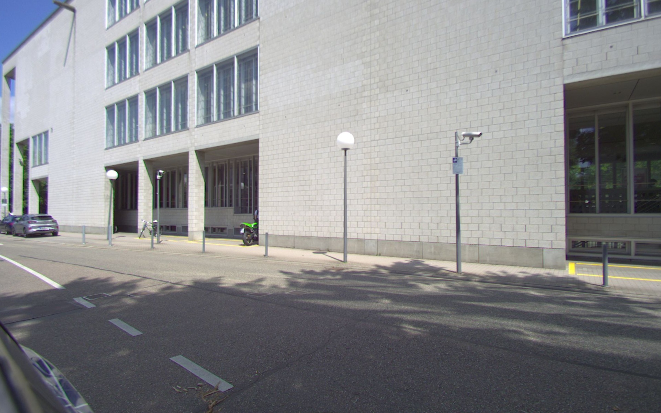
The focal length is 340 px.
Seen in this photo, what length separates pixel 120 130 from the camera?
2377 centimetres

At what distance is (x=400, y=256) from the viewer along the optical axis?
36.4ft

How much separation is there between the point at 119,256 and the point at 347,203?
8.11 m

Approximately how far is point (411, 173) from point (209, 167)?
1451cm

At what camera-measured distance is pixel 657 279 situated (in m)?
6.96

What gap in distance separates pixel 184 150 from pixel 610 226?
738 inches

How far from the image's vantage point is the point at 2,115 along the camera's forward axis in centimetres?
4029

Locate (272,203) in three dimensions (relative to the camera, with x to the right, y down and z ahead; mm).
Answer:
(-2267, -60, 14836)

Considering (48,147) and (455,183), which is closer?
(455,183)

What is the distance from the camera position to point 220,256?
39.3 feet

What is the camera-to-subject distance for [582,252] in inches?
423

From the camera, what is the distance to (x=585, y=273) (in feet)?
25.2

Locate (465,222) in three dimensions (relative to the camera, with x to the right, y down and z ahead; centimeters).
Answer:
(419, 50, 1025)

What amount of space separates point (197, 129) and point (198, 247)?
699 cm

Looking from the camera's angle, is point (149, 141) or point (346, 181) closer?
point (346, 181)

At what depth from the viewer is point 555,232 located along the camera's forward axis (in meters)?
8.97

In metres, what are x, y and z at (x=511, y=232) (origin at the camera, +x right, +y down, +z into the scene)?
(5.18, 0.72, 9.55)

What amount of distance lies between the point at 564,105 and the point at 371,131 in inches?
218

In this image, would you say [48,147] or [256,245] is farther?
[48,147]

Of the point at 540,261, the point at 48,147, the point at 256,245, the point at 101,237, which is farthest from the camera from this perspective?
the point at 48,147

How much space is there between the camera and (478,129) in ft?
27.7

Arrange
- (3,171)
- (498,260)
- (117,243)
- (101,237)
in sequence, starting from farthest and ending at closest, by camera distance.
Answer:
(3,171)
(101,237)
(117,243)
(498,260)

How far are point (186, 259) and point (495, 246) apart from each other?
9441mm
